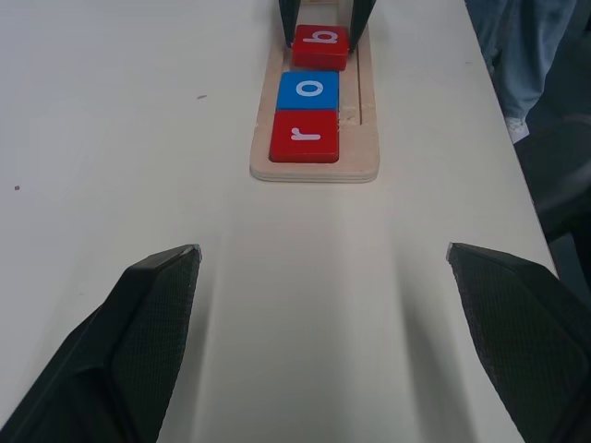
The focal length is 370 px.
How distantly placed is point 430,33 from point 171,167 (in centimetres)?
18.7

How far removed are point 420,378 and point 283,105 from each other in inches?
5.38

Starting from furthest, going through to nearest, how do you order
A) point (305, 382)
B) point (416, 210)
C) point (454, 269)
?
1. point (416, 210)
2. point (305, 382)
3. point (454, 269)

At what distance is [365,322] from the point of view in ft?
0.45

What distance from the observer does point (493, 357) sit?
0.08 metres

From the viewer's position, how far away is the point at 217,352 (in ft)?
0.44

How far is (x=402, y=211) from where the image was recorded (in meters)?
0.16

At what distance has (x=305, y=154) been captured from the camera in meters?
0.17

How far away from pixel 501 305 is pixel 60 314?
0.15 m

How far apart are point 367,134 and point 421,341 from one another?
10.0 cm

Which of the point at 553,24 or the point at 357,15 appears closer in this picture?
the point at 357,15

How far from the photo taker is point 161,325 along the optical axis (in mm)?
75

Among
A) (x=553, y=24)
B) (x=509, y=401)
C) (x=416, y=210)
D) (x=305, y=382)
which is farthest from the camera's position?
(x=553, y=24)

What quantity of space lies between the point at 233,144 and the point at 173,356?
13.3 cm

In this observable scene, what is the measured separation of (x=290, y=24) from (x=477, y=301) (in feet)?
0.61

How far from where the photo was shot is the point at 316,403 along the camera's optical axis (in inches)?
4.84

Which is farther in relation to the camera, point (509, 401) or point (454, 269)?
point (454, 269)

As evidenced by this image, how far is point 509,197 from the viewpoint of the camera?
165 millimetres

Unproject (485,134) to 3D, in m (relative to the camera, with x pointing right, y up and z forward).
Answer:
(0.098, 0.046, 0.187)

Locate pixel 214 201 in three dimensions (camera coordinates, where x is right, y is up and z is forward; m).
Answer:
(-0.038, 0.010, 0.172)

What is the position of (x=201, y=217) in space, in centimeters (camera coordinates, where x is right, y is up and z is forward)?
(-4.3, 0.2, 16.7)

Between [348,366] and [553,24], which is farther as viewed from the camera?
[553,24]

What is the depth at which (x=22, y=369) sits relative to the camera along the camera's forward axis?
132mm
